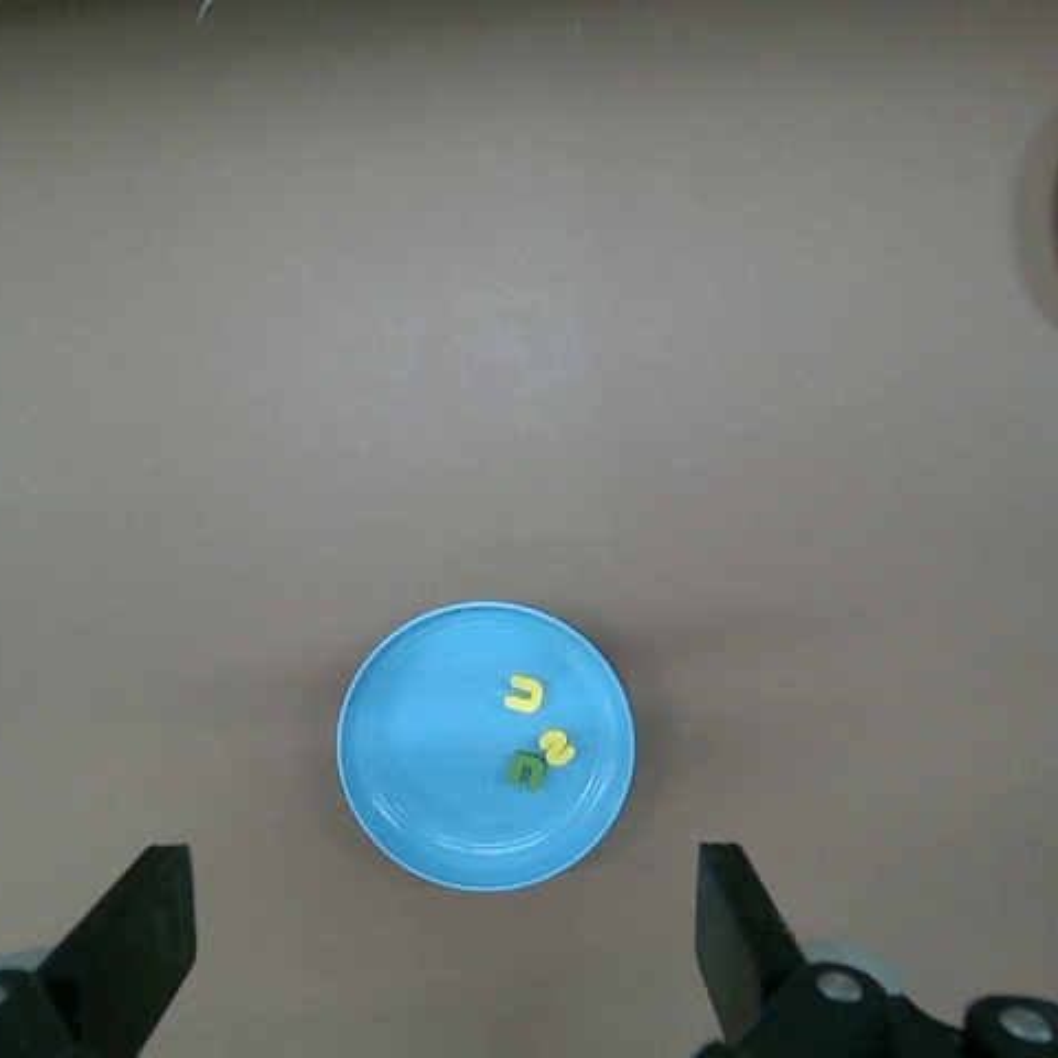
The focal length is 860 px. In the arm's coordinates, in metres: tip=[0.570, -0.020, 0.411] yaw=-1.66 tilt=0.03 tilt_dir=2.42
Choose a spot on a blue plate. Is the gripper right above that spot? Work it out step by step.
Blue plate: at (430, 728)
Going straight down, the gripper lands at: (498, 562)
Offset right in the picture ≈ -0.048 m
Offset up in the picture ≈ -0.112 m
Picture right, in the arm's axes = (cos(yaw), sin(yaw)) = (cos(-1.66), sin(-1.66)) = (-0.089, -0.996)
Picture up, in the arm's axes = (-sin(yaw), cos(yaw)) = (0.996, -0.089)
Move = offset right · picture right + offset up · picture up = -0.048 · (-0.089, -0.996) + (-0.112) · (0.996, -0.089) = (-0.107, 0.058) m
Goal = tip + move = (0.570, -0.020) + (-0.107, 0.058) = (0.463, 0.038) m
Distance to move = √((-0.107)² + 0.058²) = 0.122 m
Lined up (within 0.02 m)? 0.122 ≥ 0.02, so no
